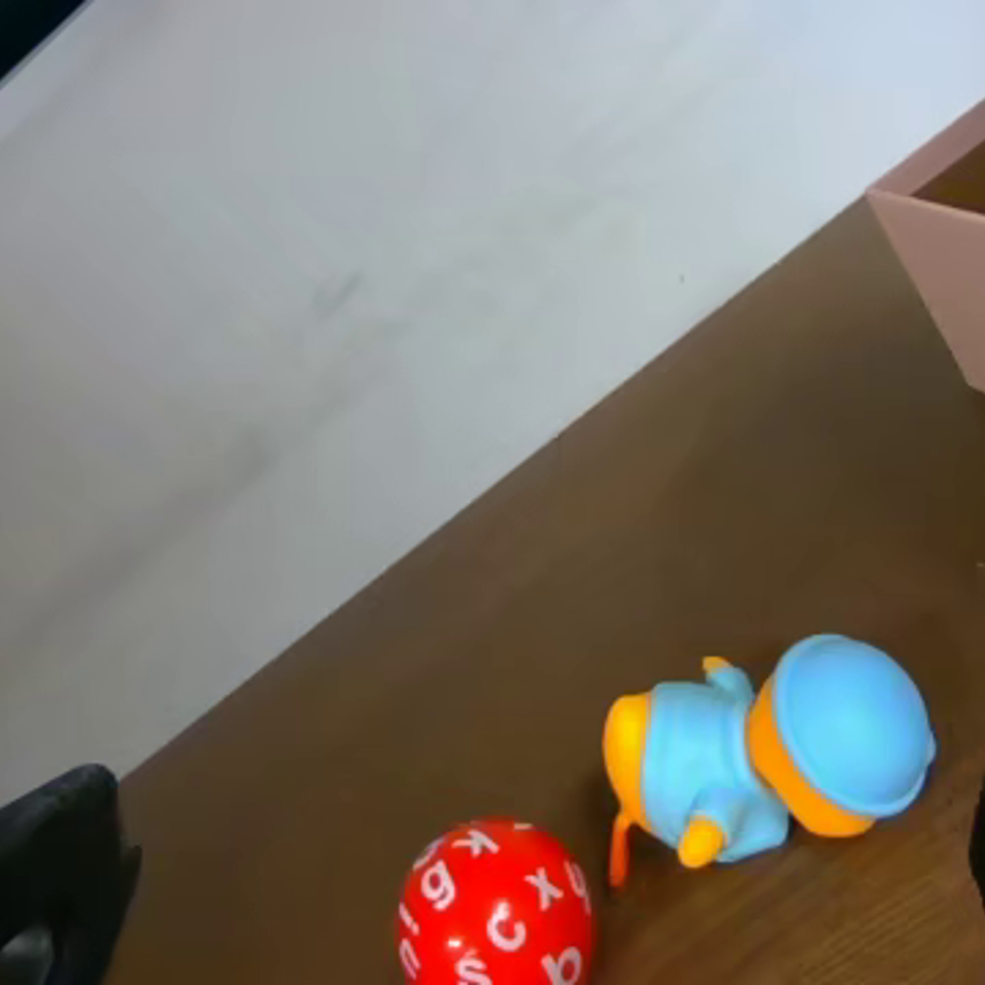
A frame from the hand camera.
Question: After rotating this photo by 180 degrees, is the red ball to the right or left of the blue-orange duck toy?
A: right B: left
Answer: A

Question: Would lifting the blue-orange duck toy straight up in the picture leave it on the left side of the image?
A: yes B: no
Answer: B

